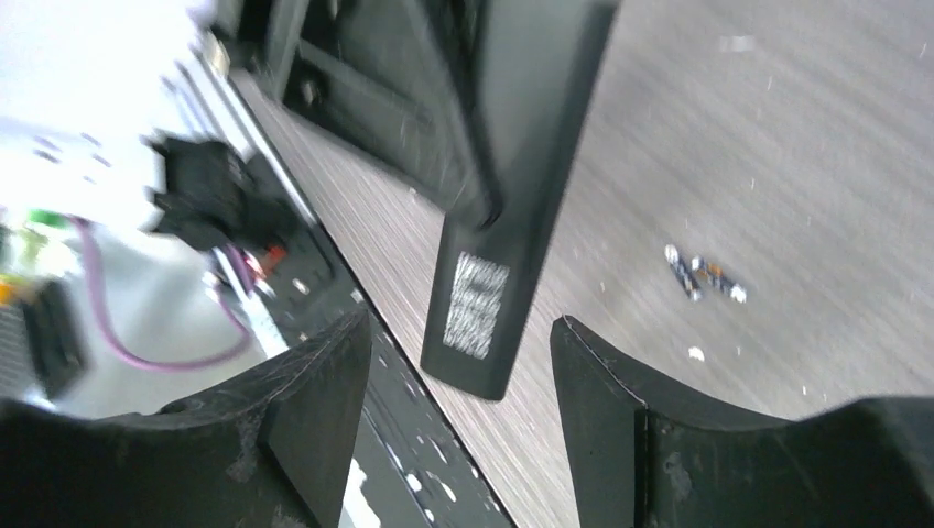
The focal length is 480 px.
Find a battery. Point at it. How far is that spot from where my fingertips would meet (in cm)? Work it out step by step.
Where the fingertips would meet: at (459, 319), depth ≈ 14.9 cm
Battery: at (679, 266), depth ≈ 35.5 cm
Ahead = object depth - fingertip depth = 35.5 - 14.9 = 20.6 cm
Right of the fingertips ≈ 16.0 cm
Down from the fingertips ≈ -1.6 cm
Distance = √(ahead² + right² + down²) = √(20.6² + 16.0² + (-1.6)²) = 26.1 cm
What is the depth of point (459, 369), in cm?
19.5
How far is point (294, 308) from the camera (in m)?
0.490
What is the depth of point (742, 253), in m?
0.343
